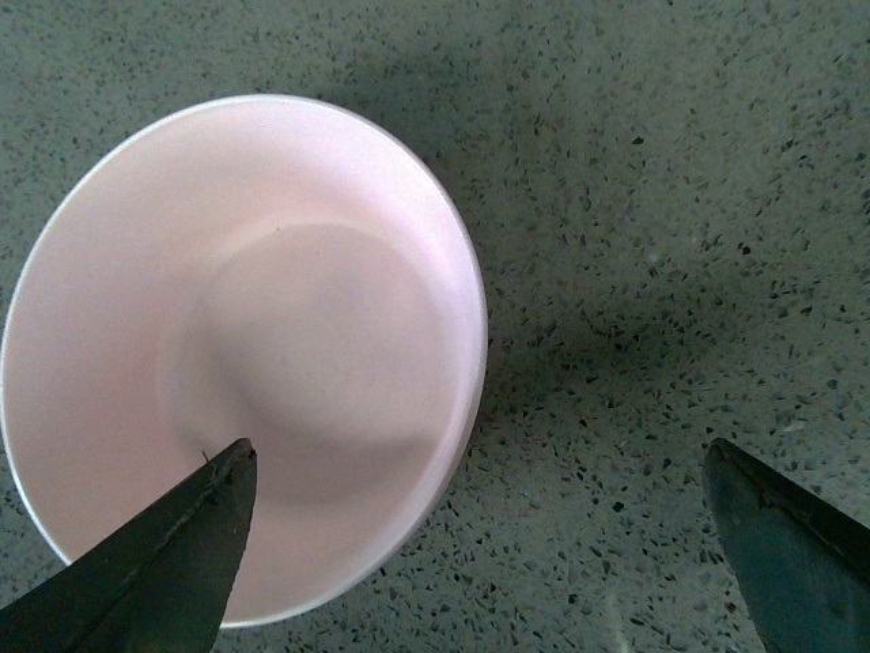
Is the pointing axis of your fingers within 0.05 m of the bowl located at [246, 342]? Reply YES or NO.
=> NO
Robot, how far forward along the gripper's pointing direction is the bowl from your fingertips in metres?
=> 0.067
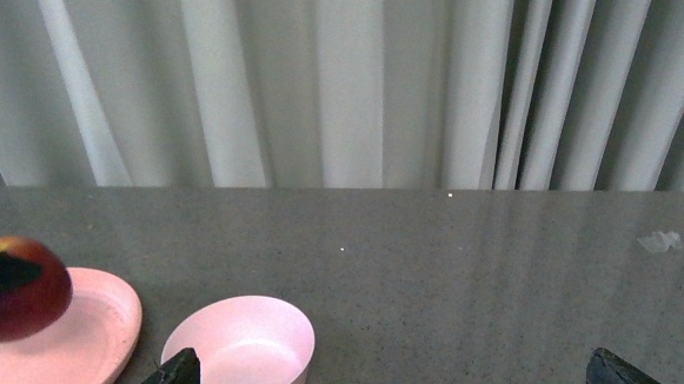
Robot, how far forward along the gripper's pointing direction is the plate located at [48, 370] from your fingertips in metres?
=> 0.227
